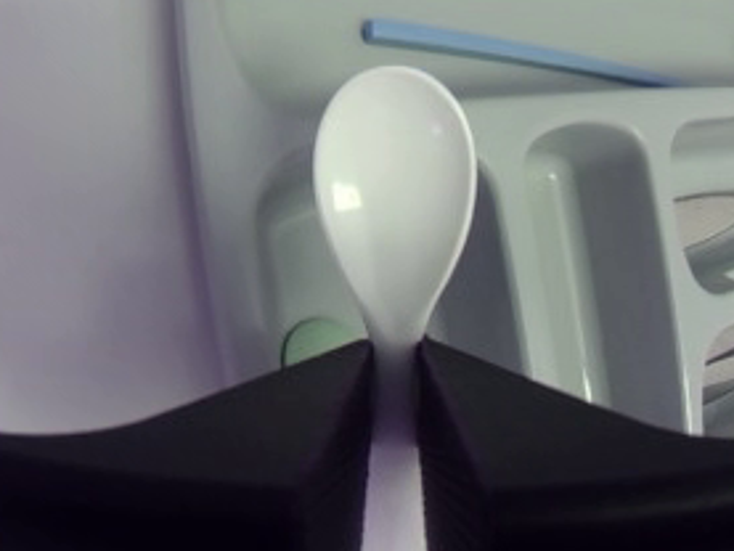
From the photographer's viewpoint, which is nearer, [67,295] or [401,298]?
[401,298]

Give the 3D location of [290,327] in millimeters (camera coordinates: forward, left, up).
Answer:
(158, 20, -14)

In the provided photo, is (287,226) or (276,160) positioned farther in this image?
(287,226)

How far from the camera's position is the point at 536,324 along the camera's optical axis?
14.5 cm

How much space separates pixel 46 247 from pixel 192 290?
0.041 meters

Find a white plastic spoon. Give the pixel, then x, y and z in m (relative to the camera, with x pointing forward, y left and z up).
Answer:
(393, 184), at (0.103, -0.005, 0.016)

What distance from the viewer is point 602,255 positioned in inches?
6.88

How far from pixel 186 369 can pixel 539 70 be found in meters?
0.149

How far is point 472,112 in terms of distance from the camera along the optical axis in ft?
0.459

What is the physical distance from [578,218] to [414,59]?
2.82 inches

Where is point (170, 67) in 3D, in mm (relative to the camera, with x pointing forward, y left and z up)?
(154, 55, 56)

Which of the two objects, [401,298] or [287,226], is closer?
[401,298]

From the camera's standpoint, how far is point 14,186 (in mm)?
138

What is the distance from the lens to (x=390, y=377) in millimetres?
103

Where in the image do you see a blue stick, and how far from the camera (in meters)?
[523,56], 0.189 meters

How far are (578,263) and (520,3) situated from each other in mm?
95

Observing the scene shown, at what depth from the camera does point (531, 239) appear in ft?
0.475

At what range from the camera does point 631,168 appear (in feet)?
0.522

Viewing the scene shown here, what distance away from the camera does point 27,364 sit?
0.139m
